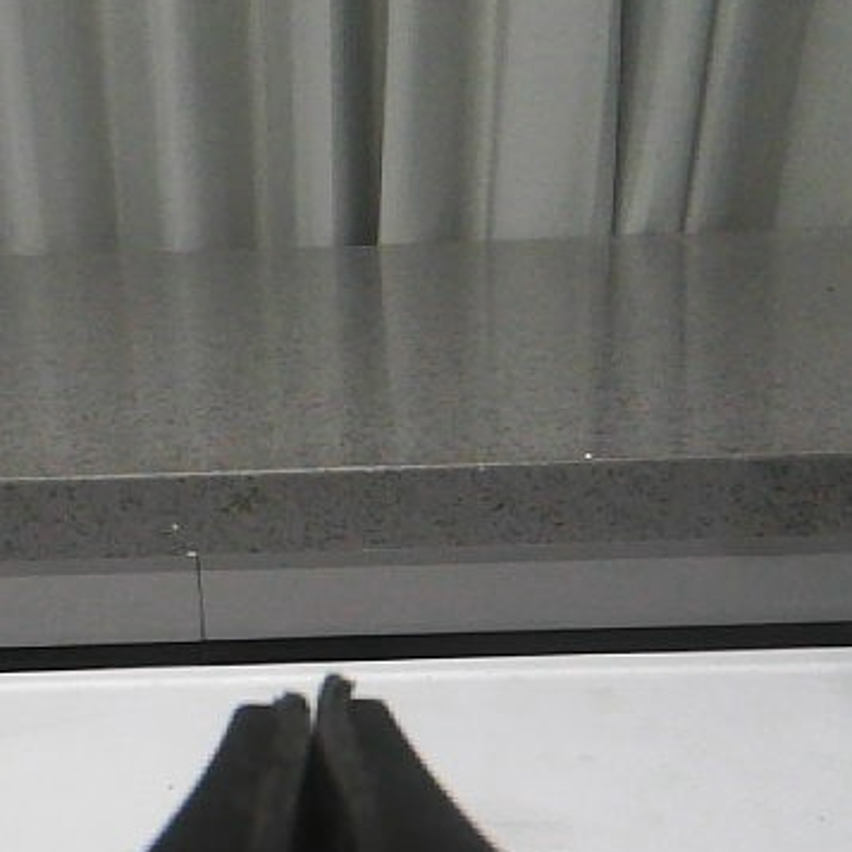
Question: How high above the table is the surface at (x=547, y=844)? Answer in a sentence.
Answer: It's 0cm up.

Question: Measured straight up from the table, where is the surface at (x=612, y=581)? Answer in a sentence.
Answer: Its height is 3cm.

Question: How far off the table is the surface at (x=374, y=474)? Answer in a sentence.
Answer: Its height is 9cm.

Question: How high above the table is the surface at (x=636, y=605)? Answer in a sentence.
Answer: Its height is 2cm.

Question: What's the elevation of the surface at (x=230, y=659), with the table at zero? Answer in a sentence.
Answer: Its height is 0cm.

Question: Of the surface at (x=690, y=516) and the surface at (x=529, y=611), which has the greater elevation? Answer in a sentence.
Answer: It's the surface at (x=690, y=516).

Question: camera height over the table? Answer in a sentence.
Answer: The camera is at 27cm.

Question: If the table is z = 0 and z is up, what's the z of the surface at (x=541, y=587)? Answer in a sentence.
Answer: Its height is 3cm.

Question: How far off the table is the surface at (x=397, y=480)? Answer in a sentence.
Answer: Its height is 9cm.

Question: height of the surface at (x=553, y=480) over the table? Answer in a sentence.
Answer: It's 9cm up.

